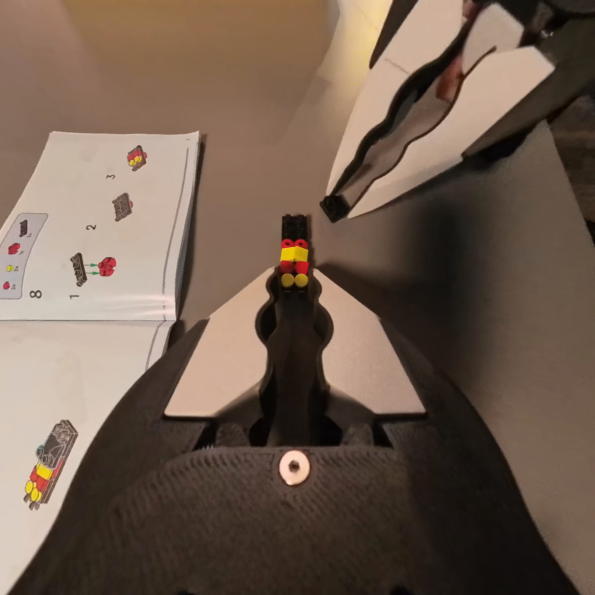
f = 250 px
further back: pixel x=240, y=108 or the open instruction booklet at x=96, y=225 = pixel x=240, y=108
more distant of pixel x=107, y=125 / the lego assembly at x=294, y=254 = pixel x=107, y=125
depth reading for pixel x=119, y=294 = 13.9 cm
